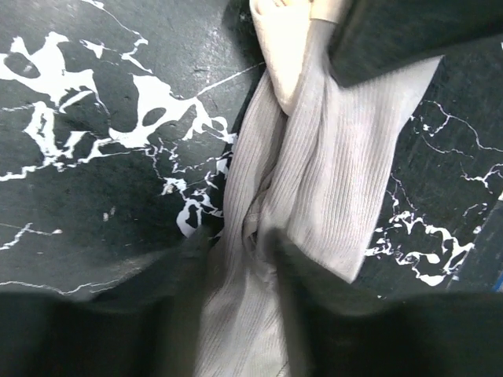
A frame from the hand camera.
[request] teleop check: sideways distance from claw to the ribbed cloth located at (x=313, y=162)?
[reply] Right by 1.2 inches
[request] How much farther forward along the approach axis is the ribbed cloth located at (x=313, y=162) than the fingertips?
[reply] 0.6 inches
